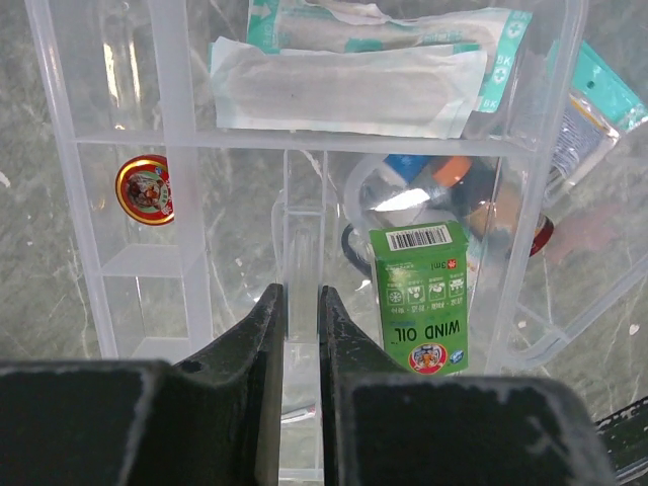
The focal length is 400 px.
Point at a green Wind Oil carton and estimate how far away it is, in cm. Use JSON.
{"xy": [419, 263], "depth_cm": 14.1}
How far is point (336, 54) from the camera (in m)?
0.12
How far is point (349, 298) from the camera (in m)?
0.29
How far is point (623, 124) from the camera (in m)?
0.32
